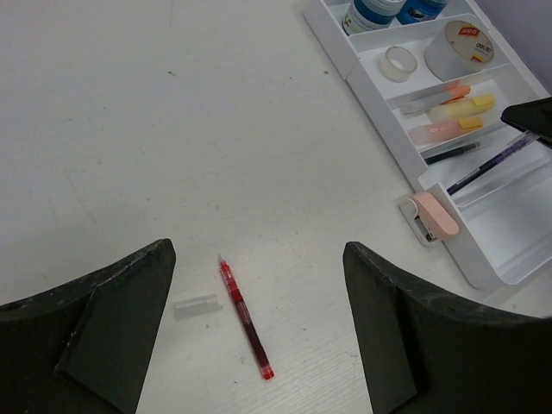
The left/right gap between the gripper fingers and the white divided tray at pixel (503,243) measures 30.2 cm right.
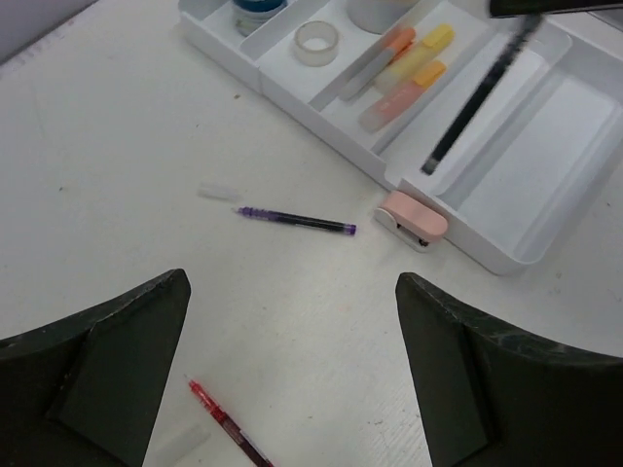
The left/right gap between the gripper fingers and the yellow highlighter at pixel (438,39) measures 15.5 cm right.
